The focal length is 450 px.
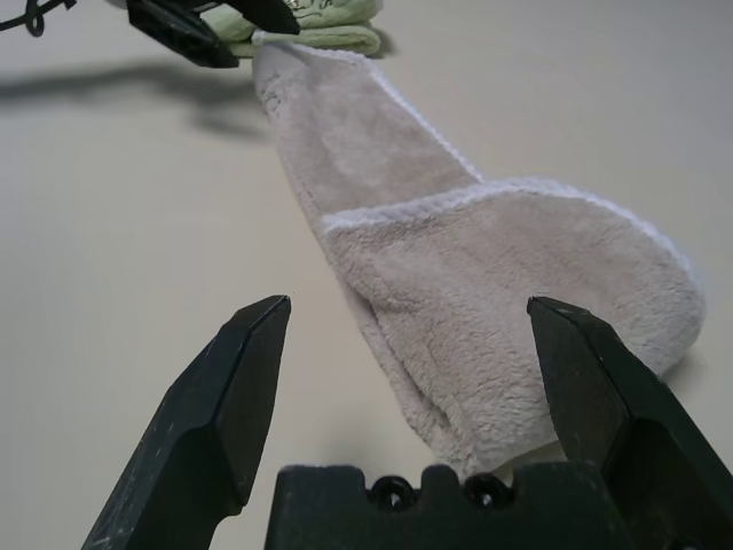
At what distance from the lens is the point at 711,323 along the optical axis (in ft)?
0.747

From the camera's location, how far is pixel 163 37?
29.3cm

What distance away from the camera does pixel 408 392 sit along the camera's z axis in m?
0.186

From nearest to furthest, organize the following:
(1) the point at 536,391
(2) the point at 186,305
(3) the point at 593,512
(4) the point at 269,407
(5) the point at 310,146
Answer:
(3) the point at 593,512 → (4) the point at 269,407 → (1) the point at 536,391 → (2) the point at 186,305 → (5) the point at 310,146

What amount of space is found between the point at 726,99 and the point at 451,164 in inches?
13.96

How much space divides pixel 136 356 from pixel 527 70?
0.459 metres

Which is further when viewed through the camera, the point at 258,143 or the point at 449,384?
the point at 258,143

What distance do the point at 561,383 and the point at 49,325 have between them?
0.211 metres

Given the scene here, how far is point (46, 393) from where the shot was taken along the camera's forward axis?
0.584 feet

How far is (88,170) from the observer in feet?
0.950

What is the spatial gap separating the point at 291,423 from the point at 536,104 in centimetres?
36.5

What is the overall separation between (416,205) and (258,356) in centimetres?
14.2

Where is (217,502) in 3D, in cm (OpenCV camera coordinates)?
(-2.7, 4.3, 8.4)

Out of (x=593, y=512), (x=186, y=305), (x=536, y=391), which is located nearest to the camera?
(x=593, y=512)

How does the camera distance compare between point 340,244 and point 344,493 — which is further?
point 340,244

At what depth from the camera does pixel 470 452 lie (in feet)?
0.525

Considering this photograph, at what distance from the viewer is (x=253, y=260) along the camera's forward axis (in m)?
0.239

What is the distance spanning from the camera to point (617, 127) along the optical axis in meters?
0.383

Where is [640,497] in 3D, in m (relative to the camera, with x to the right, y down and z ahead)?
(0.048, 0.038, 0.076)

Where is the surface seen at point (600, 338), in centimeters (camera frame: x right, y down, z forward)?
(5.0, 1.3, 9.4)

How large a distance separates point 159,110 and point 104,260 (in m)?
0.175

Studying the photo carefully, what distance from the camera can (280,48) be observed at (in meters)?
0.346
